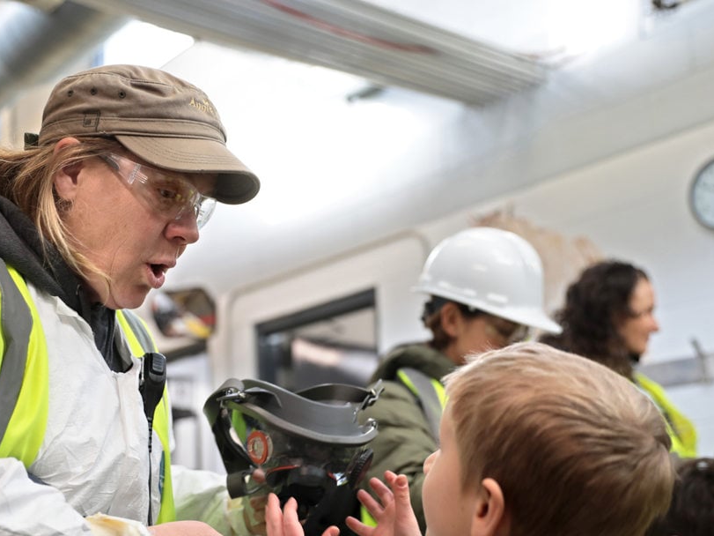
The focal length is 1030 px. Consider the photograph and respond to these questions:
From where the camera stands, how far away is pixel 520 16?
557 centimetres

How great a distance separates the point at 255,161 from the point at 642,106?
2726 mm

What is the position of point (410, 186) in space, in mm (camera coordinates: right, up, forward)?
(330, 501, 6370)

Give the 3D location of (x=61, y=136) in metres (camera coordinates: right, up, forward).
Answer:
(-0.46, 0.21, 1.59)

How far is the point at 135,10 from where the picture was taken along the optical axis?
4209 mm

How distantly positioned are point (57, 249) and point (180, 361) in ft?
24.1

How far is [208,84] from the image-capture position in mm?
5069

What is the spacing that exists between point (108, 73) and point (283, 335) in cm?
631

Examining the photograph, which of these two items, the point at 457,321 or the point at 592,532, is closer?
the point at 592,532

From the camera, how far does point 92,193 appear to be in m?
1.58

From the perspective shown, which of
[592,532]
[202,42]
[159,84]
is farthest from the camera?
[202,42]

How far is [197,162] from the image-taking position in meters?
1.55

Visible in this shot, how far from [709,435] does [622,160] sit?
54.3 inches

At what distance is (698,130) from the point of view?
478 cm

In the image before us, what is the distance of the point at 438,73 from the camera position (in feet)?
17.9

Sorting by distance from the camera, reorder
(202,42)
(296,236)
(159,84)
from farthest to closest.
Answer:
(296,236) > (202,42) > (159,84)

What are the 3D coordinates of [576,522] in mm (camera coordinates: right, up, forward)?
(277, -321, 1318)

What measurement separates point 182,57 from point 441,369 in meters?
1.77

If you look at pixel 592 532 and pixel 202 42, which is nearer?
pixel 592 532

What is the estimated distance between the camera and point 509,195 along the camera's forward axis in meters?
5.70

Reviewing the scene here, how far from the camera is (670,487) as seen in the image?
1386 mm

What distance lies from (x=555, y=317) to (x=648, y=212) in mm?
1774

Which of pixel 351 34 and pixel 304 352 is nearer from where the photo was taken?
pixel 351 34
